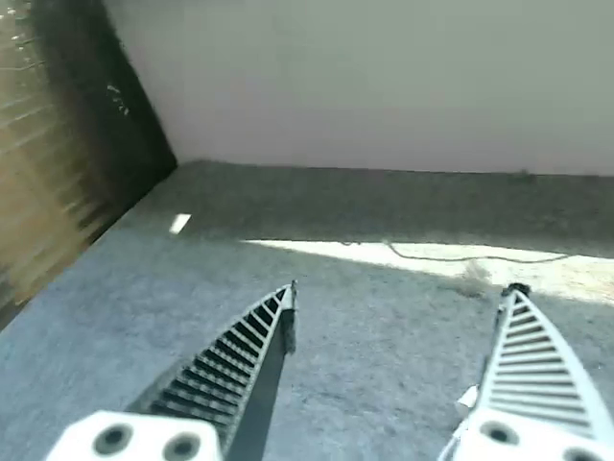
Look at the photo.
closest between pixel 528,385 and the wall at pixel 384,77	pixel 528,385
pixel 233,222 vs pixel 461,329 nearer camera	pixel 461,329
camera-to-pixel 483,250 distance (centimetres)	38.0
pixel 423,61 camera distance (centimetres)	42.0
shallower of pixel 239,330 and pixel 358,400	pixel 239,330
